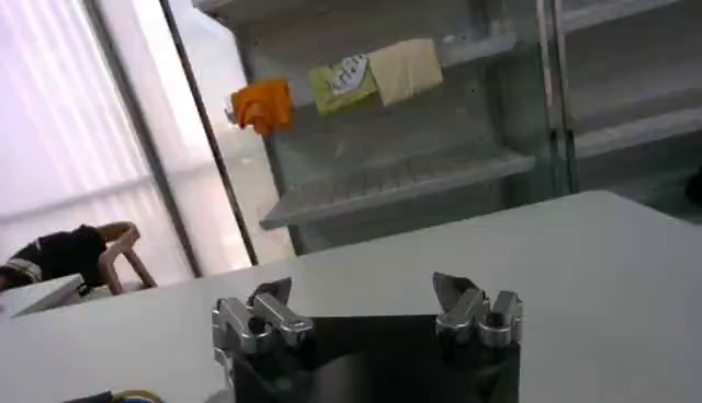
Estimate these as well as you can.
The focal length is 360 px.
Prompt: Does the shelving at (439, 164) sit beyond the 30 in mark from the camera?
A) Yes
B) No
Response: A)

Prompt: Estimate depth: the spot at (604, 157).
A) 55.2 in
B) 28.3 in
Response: A)

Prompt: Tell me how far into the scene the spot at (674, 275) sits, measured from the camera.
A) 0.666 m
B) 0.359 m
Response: B)

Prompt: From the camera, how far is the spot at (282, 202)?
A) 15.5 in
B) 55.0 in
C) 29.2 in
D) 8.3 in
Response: B)

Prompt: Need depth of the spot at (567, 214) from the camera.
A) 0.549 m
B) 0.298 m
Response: A)

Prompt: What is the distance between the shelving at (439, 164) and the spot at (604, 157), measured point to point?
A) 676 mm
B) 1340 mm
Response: A)

